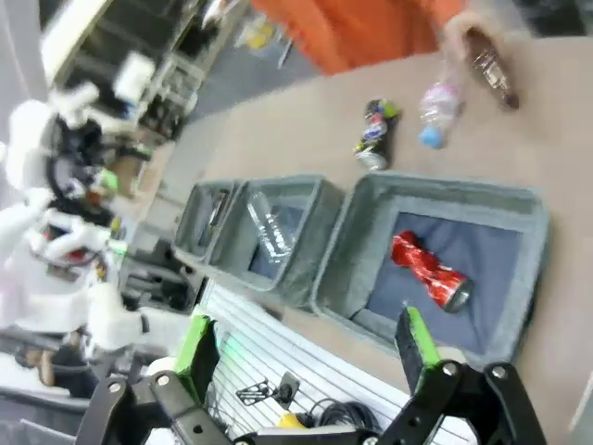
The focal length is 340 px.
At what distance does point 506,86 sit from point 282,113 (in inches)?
25.06

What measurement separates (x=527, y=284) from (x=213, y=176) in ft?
3.30

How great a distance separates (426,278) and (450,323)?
0.229 feet

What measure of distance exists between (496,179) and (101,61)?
20.492ft

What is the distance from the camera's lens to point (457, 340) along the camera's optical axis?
1.231 feet

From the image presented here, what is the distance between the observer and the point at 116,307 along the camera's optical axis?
82.3cm

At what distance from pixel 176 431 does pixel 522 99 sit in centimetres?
55.4

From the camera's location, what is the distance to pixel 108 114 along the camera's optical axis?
16.111ft

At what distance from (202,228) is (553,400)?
0.97m

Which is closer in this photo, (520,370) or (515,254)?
(520,370)

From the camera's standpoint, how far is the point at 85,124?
1.619 feet

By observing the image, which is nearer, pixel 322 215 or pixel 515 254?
pixel 515 254

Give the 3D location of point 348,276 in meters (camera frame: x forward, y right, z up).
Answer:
(0.515, 0.080, -0.074)

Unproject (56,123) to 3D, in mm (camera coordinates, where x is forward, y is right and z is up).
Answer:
(456, -417, 182)

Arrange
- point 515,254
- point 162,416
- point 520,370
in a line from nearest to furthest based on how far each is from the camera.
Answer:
1. point 162,416
2. point 520,370
3. point 515,254

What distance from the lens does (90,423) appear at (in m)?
0.07

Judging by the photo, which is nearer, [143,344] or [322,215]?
[322,215]

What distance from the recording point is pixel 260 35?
10.129 ft

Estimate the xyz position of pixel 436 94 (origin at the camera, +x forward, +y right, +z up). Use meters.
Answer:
(0.465, 0.218, 0.210)

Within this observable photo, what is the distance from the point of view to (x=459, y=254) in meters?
0.41

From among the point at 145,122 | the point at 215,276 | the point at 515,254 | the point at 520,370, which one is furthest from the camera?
the point at 145,122

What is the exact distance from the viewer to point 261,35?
308.3 centimetres

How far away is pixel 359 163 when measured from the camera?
0.62 meters
